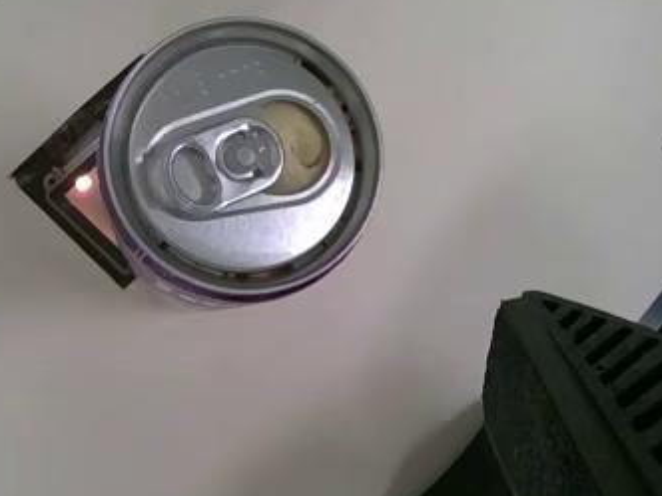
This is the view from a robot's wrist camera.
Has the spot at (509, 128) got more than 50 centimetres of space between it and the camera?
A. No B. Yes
A. No
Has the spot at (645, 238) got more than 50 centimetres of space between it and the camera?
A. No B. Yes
A. No
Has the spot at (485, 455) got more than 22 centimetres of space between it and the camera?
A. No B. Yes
B. Yes
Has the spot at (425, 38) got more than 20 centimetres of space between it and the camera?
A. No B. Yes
B. Yes
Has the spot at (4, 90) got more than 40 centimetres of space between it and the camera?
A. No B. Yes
A. No
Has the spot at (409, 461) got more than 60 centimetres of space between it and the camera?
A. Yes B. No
B. No
